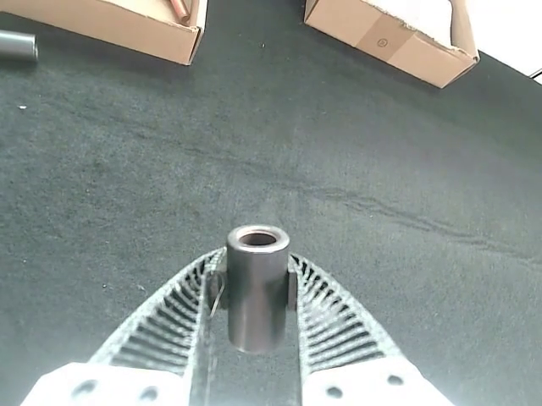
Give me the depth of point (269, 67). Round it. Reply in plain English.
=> Approximately 36 cm.
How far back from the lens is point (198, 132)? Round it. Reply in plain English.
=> 30 cm or so.
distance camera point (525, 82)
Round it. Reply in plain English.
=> Somewhere near 58 cm.
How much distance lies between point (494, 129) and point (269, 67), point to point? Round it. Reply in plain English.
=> ~31 cm
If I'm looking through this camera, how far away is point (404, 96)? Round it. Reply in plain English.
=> It's roughly 43 cm from the lens.
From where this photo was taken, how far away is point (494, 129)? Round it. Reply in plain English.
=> 49 cm.
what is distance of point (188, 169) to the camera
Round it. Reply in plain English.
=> I'd say 29 cm.
